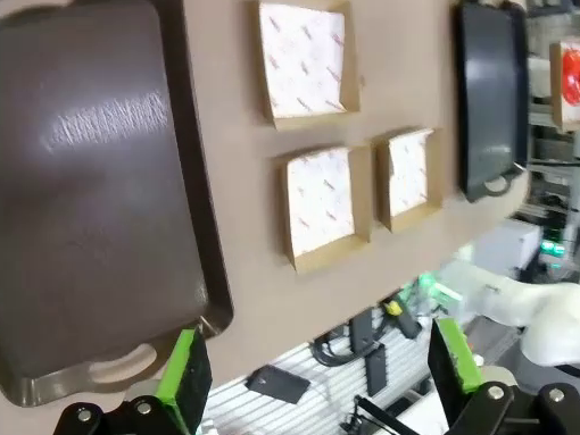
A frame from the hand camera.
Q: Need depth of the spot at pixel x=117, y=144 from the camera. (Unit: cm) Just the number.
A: 37.0
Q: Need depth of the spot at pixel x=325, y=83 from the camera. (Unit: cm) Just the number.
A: 49.4
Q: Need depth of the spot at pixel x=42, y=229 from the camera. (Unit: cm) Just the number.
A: 34.6
